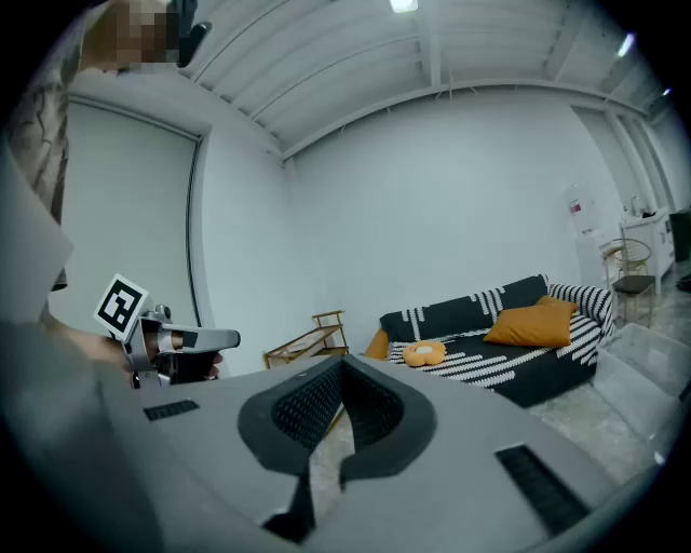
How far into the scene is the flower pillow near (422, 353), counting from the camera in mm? About 968 mm
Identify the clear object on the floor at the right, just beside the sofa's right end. A clear plastic bin
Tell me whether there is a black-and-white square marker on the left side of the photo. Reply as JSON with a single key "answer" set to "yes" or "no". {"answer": "yes"}
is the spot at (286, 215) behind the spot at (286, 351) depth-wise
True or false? True
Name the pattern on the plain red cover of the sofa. The cover is black and white, with stripes.
